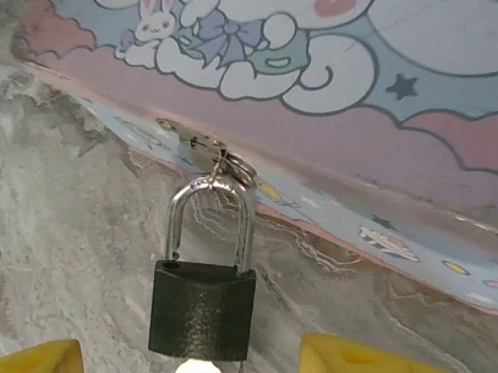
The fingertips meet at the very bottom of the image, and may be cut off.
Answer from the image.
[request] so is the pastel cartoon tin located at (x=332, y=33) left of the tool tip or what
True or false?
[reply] False
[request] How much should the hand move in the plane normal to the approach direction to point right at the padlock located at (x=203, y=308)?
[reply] Right: 0.004 m; down: 0.023 m
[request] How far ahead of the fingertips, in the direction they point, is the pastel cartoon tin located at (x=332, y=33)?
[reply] 0.040 m
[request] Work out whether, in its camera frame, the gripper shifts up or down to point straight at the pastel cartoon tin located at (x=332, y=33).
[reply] Up
